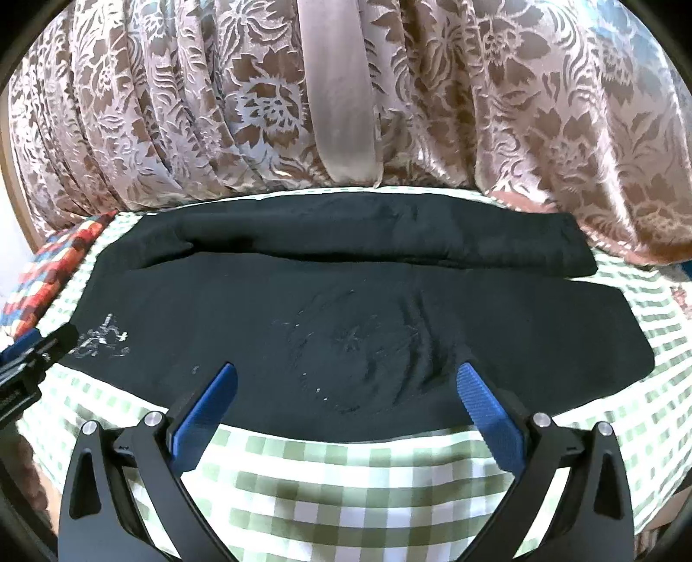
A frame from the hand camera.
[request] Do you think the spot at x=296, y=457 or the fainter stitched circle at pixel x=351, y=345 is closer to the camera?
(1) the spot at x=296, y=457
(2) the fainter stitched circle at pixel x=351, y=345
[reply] (1)
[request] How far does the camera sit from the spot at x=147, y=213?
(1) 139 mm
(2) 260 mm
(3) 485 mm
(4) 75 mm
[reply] (3)
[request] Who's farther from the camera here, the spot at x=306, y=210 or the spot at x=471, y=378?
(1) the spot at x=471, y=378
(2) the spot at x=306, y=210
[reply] (2)
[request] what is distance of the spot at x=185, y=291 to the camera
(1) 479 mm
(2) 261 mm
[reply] (2)
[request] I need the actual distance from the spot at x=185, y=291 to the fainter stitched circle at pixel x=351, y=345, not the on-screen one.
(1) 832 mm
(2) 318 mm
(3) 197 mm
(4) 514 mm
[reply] (3)
